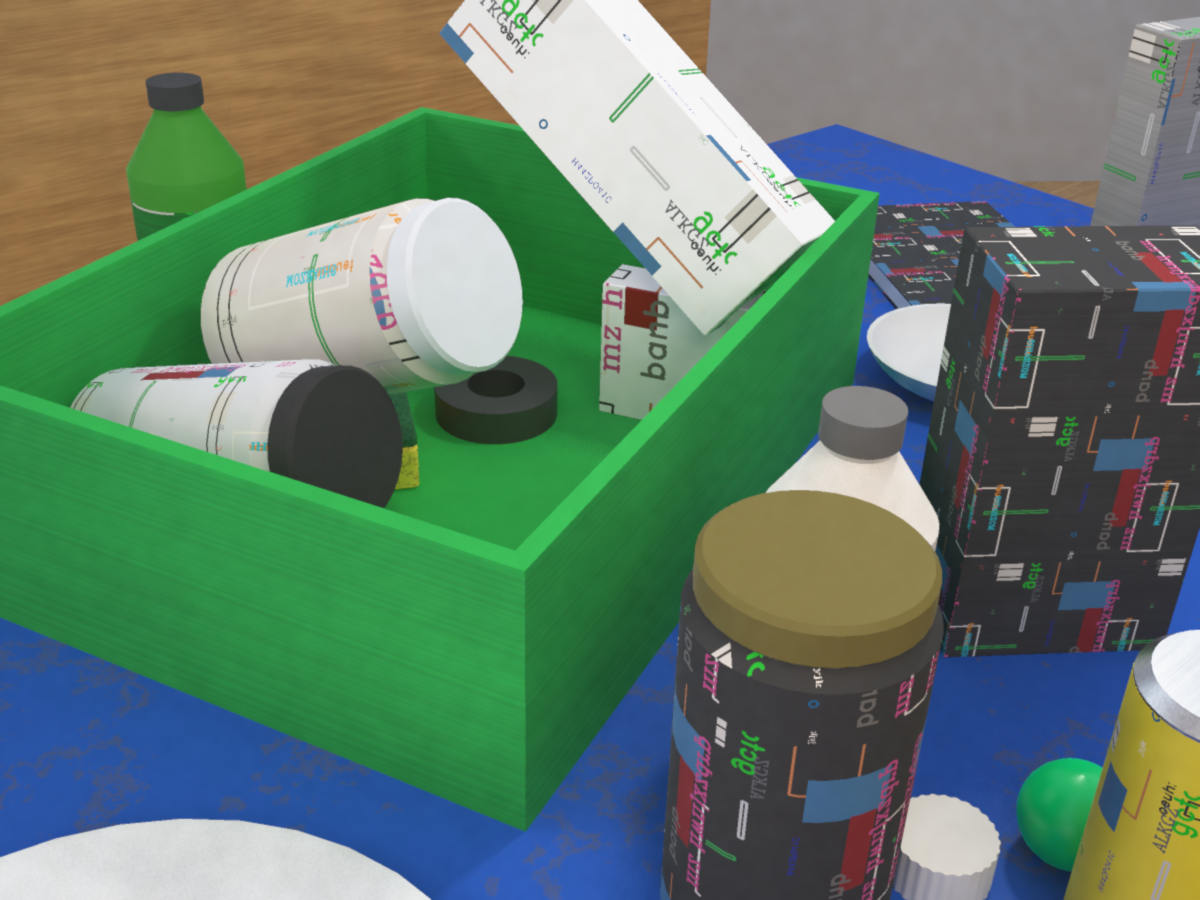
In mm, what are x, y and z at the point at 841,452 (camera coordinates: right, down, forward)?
(85, 1, 476)

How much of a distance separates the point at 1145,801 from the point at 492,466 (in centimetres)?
40.2

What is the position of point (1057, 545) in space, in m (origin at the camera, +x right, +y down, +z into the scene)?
(0.192, 0.040, 0.570)

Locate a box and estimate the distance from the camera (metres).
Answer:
(1066,438), 0.542 metres

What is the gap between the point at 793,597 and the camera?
38.0 cm

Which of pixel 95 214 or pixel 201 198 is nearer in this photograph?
pixel 201 198

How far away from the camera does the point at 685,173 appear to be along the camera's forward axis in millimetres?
679

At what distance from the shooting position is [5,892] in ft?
1.50

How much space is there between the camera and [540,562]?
1.487ft

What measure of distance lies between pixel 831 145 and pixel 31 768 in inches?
34.59

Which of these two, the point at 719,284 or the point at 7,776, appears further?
the point at 719,284

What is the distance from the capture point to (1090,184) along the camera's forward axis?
12.134ft

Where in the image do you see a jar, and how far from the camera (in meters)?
[799, 700], 0.378 meters

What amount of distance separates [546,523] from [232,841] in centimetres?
15.7

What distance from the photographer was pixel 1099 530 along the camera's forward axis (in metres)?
0.57

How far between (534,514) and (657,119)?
0.677 ft

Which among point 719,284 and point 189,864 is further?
point 719,284

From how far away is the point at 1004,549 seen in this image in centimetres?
56.8

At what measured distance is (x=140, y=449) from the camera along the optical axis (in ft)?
1.66
